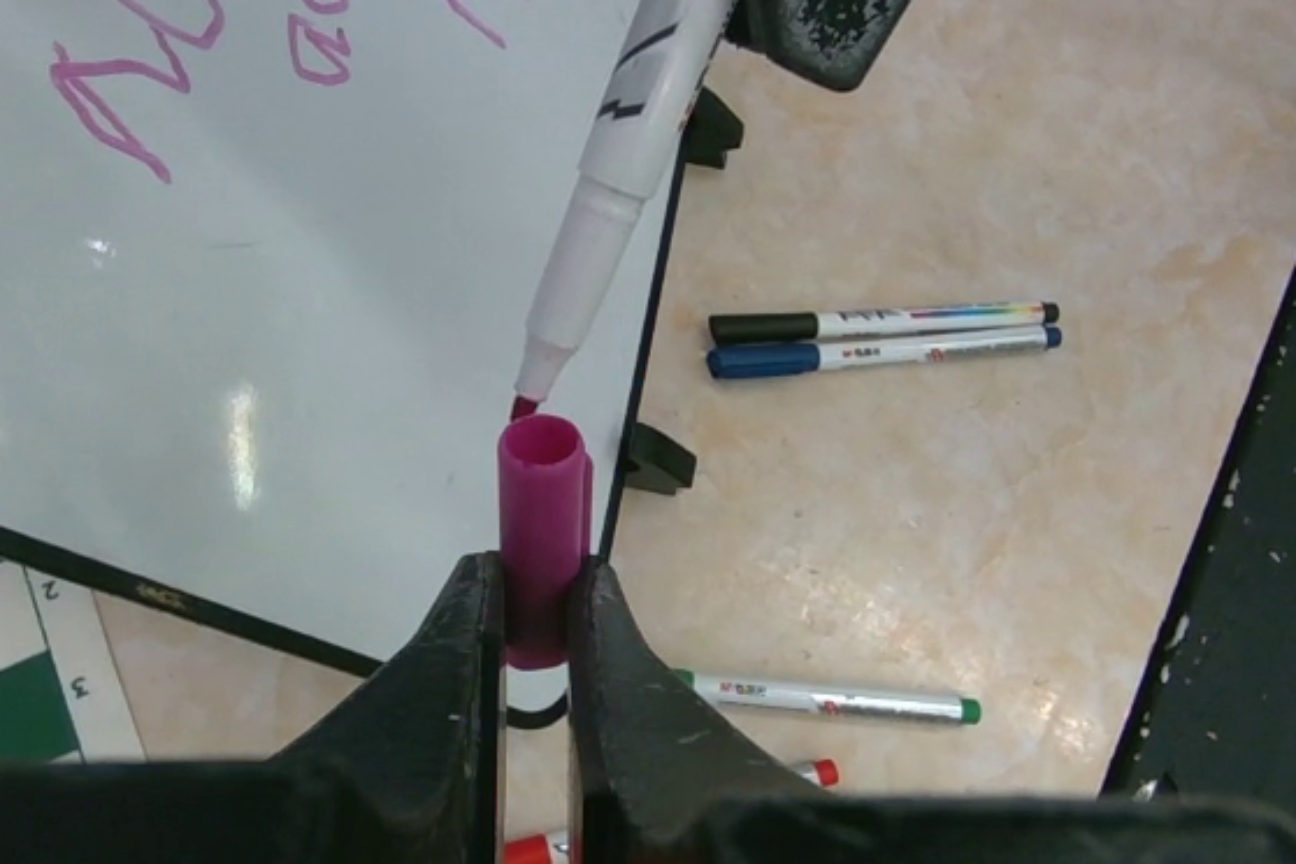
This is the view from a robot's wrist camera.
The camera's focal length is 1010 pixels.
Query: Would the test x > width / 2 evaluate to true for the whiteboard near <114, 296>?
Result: No
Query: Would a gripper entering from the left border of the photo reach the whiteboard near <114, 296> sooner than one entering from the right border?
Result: Yes
